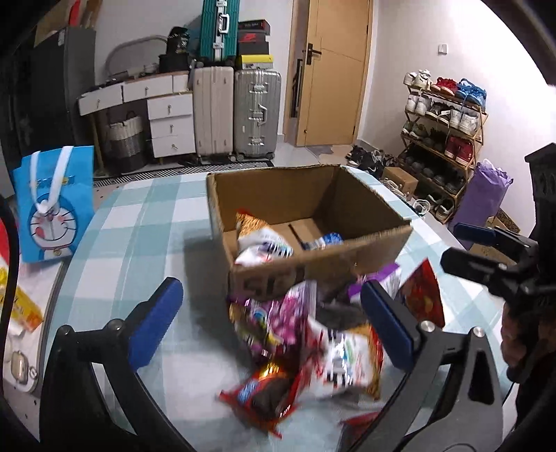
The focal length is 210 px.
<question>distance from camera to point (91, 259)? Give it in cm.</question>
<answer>I'd say 32.6 cm.</answer>
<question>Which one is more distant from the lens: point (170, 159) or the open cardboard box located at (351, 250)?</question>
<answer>Point (170, 159), by depth.</answer>
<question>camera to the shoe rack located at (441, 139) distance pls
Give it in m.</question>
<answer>Its depth is about 1.505 m.</answer>
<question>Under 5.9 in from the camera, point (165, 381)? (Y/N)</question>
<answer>N.</answer>
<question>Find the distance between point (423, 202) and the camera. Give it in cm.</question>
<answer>148.4 cm or so.</answer>
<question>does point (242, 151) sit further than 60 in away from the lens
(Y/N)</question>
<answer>Y.</answer>
